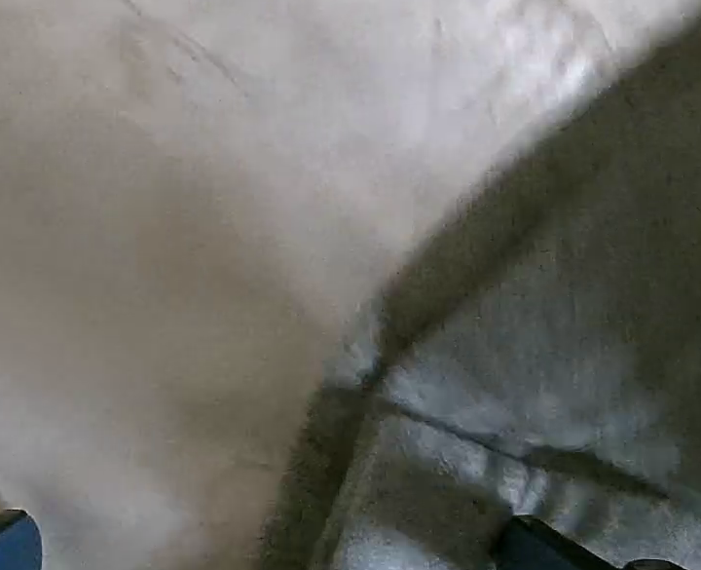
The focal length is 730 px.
<question>Camera distance of the point at (131, 304)? I need it in centimeters.</question>
<answer>About 16.2 centimetres from the camera.</answer>
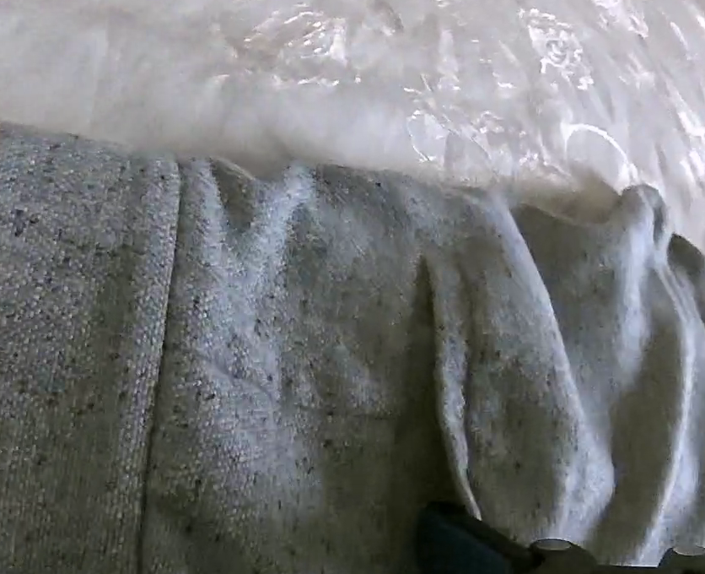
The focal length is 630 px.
<question>Camera distance of the point at (12, 350)? I need it in centimeters.</question>
<answer>About 10.0 centimetres from the camera.</answer>
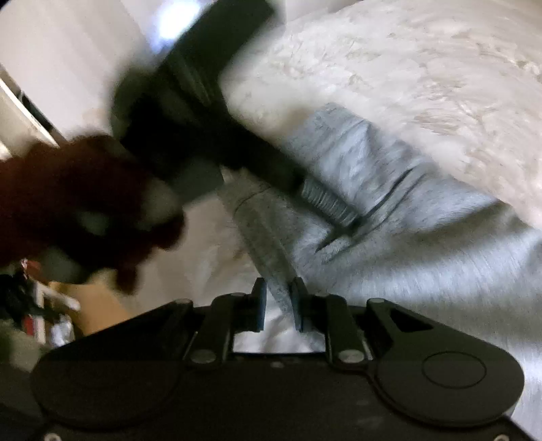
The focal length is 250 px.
<question>Camera distance of the point at (482, 186)? I need it in centimeters.</question>
<answer>About 16.8 centimetres from the camera.</answer>
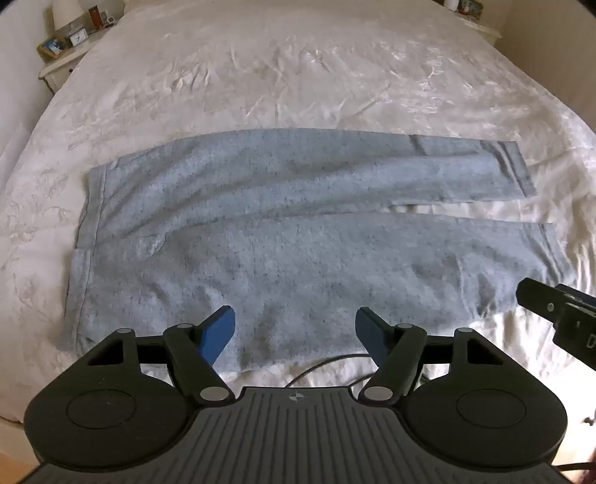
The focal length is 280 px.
<question>Camera distance of the point at (316, 54)? I need it in centimeters.</question>
<answer>About 54.0 centimetres from the camera.</answer>
